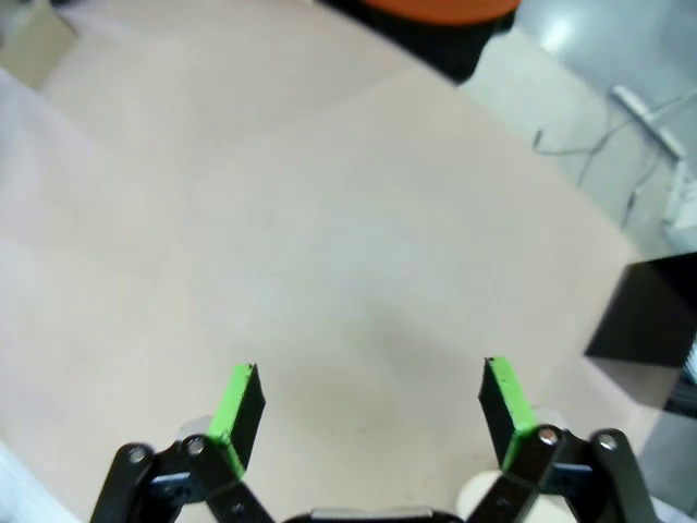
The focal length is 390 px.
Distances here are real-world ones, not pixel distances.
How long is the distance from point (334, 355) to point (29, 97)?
457 mm

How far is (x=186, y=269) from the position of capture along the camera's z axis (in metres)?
0.323

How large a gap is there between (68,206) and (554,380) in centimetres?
50.2

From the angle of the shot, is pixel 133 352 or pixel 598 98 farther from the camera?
pixel 598 98

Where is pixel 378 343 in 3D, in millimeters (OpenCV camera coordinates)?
(25, 62, 328)

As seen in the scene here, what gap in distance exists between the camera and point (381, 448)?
32.1cm

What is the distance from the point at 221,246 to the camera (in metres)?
0.327

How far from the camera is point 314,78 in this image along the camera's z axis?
343 mm

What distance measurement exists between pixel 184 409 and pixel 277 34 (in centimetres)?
36.7

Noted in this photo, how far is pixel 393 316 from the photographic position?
0.330m

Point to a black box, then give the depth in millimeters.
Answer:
(650, 316), 281 millimeters

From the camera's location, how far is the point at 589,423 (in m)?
0.332

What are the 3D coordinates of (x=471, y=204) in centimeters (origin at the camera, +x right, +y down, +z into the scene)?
(10.9, -5.8, 34.2)

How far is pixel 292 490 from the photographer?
1.031 ft

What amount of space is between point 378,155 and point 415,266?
0.103 meters

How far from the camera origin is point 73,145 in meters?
0.325

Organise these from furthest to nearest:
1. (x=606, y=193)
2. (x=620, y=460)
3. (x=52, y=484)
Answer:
1. (x=606, y=193)
2. (x=52, y=484)
3. (x=620, y=460)

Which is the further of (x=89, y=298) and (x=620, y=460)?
(x=89, y=298)
